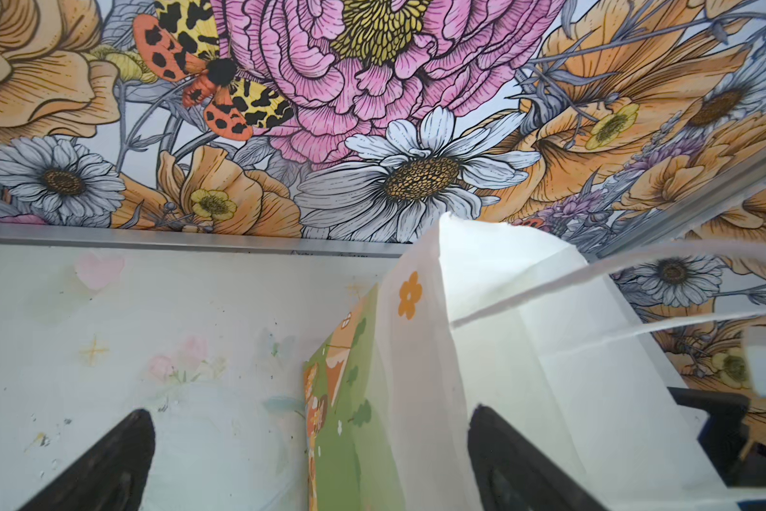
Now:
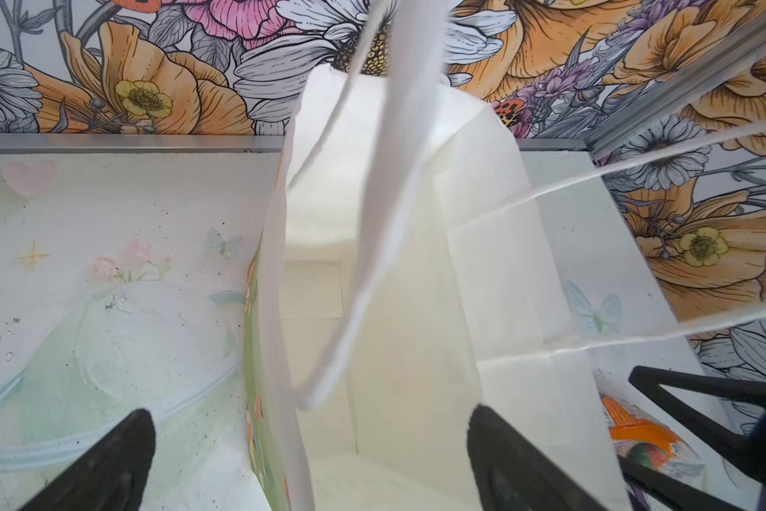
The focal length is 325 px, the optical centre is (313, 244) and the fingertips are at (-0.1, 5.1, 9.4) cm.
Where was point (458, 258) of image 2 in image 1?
[557, 386]
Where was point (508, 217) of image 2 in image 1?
[610, 349]
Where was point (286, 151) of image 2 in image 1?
[422, 284]
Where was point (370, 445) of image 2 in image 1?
out of view
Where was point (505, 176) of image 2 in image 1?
[603, 311]
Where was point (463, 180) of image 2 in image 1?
[553, 309]
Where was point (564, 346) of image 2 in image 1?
[713, 496]
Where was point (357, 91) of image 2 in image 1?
[483, 238]
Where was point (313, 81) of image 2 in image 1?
[446, 228]
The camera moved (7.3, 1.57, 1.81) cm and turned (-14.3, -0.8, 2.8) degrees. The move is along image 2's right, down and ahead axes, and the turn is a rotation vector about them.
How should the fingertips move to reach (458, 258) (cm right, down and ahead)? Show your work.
In image 1: (557, 386)
Lens distortion: small
With the camera's turn undone = (557, 386) rotated by (14.3, 0.8, -2.8) degrees = (552, 287)
Disparity in x = 552 - 458 = 94 px
Pixels from centre = 552 - 313 = 239 px
Depth = (focal length · move right - pixels from centre · move ahead) / disparity = (325 · 7.3 - 239 · 1.81) / 94 = (2372.5 - 432.59) / 94 = 1939.91 / 94 = 20.6 cm
Right of the camera = (x - centre x) · depth / focal length = (458 - 313) · 20.6 / 325 = 9.2 cm
Down from the camera = (y - centre y) · depth / focal length = (258 - 244) · 20.6 / 325 = 0.9 cm
From the fingertips = (right, down, depth) - fingertips = (9.2, 0.9, 20.6) - (-0.1, 5.1, 9.4) = (9.3, -4.2, 11.2) cm
Between the fingers? no
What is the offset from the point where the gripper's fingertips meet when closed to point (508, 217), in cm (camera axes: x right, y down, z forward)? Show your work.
In image 1: (610, 349)
Lens distortion: small
With the camera's turn undone = (610, 349) rotated by (14.3, 0.8, -2.8) degrees = (608, 251)
Disparity in x = 608 - 508 = 100 px
Pixels from centre = 608 - 313 = 295 px
Depth = (focal length · move right - pixels from centre · move ahead) / disparity = (325 · 7.3 - 295 · 1.81) / 100 = (2372.5 - 533.95) / 100 = 1838.55 / 100 = 18.4 cm
Right of the camera = (x - centre x) · depth / focal length = (508 - 313) · 18.4 / 325 = 11.0 cm
Down from the camera = (y - centre y) · depth / focal length = (217 - 244) · 18.4 / 325 = -1.5 cm
From the fingertips = (right, down, depth) - fingertips = (11.0, -1.5, 18.4) - (-0.1, 5.1, 9.4) = (11.1, -6.6, 9.0) cm
Between the fingers? no
